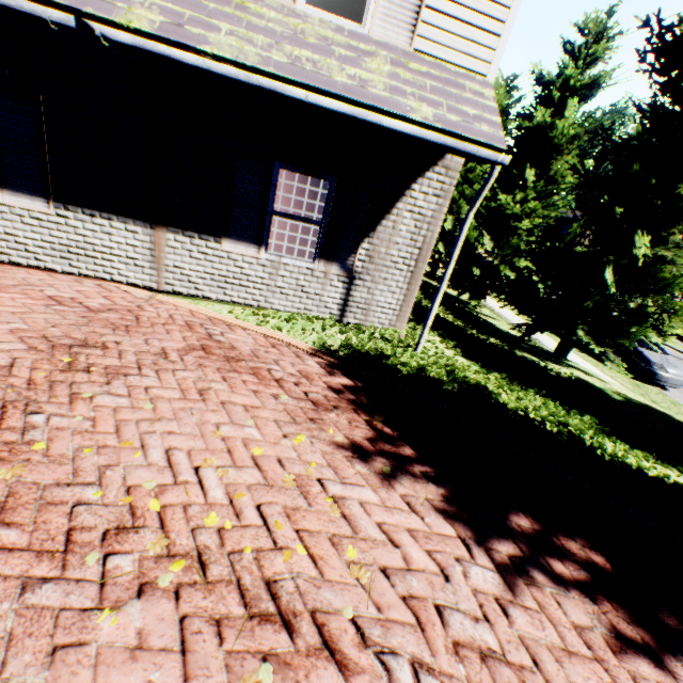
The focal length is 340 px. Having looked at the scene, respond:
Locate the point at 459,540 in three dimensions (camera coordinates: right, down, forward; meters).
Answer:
(0.95, 1.61, 2.76)

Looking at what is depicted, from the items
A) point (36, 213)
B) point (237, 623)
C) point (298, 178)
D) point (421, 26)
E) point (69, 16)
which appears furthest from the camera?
point (298, 178)

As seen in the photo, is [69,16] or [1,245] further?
[1,245]

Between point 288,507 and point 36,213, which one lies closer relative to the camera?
point 288,507

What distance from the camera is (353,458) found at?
132 inches

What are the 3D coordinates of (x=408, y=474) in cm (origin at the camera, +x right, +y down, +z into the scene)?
(65, 129, 332)

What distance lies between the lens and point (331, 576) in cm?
229

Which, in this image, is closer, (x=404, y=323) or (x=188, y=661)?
(x=188, y=661)

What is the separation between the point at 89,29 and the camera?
11.7 feet

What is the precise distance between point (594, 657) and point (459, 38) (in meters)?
7.20

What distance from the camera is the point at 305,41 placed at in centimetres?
448

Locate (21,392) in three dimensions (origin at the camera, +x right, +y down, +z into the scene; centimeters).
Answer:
(-307, 49, 328)

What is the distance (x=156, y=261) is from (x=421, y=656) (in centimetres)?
637

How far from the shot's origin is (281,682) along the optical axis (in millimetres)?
1759

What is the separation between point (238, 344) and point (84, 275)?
3337 millimetres

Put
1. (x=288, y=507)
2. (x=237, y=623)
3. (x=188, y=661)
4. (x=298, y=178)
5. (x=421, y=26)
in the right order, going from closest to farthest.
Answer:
(x=188, y=661)
(x=237, y=623)
(x=288, y=507)
(x=421, y=26)
(x=298, y=178)

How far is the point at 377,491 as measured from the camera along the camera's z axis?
120 inches

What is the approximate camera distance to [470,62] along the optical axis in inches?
207

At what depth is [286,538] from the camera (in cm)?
247

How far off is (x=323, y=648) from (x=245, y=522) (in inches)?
36.8

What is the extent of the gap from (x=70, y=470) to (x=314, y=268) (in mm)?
4715

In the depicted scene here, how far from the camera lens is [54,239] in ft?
18.6

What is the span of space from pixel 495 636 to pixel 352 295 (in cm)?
540
